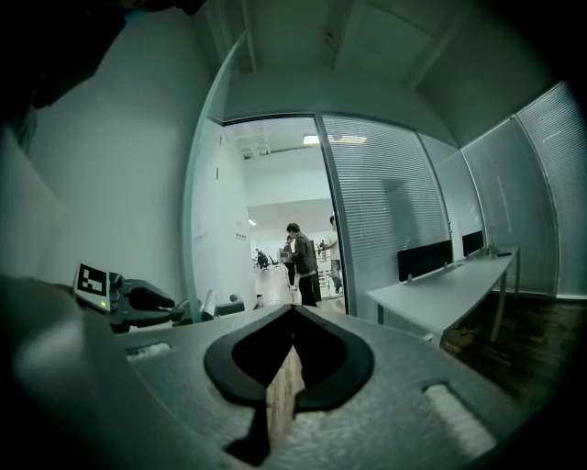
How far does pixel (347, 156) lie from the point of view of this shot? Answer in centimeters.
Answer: The depth is 97.4 centimeters.
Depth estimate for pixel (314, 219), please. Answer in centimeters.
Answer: Close to 302.7 centimeters.
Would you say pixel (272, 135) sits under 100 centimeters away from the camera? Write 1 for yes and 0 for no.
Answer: 0
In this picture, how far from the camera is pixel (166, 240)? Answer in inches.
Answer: Roughly 27.4 inches.
